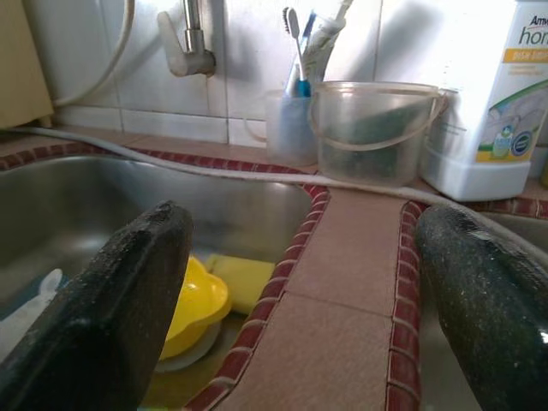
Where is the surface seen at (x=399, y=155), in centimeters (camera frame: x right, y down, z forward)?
(11.5, -4.1, 31.4)

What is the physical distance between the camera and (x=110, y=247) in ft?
0.23

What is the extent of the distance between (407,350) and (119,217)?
44.6 centimetres

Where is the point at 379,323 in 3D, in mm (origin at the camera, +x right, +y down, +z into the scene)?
(57, 66, 185)

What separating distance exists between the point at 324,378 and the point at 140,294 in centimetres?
11.9

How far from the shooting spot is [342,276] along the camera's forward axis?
0.729ft

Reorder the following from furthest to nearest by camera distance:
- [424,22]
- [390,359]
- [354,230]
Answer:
[424,22] > [354,230] > [390,359]

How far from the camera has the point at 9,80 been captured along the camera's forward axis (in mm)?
492

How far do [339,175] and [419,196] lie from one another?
0.250 ft

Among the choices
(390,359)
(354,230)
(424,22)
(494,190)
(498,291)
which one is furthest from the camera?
(424,22)

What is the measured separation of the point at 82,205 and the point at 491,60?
20.43 inches

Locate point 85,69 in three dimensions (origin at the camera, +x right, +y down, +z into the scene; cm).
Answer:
(-29.6, -20.5, 53.8)

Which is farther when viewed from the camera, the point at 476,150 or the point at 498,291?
the point at 476,150

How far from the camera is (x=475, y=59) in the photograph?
284 millimetres

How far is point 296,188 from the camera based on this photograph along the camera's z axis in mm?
371

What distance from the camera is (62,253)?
1.623 ft

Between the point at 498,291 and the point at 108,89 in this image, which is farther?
the point at 108,89

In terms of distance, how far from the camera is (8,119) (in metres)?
0.49

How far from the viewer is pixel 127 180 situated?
472 mm

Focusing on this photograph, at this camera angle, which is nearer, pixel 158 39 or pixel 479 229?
pixel 479 229

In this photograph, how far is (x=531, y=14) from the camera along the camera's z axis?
253 mm

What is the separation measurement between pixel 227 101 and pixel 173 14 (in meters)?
0.13

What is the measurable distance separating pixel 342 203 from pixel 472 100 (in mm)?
141
